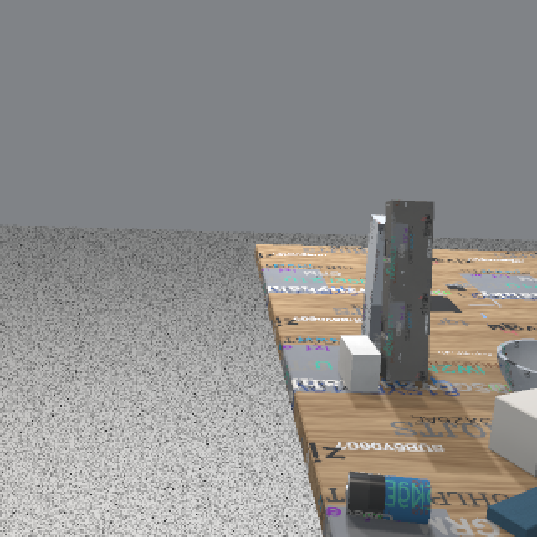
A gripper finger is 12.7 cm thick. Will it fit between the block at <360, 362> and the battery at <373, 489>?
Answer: Yep.
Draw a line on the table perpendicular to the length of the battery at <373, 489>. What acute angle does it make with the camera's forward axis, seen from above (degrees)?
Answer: 5°.
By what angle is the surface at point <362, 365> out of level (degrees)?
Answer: 90°.
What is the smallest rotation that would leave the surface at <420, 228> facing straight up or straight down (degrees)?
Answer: 76°.
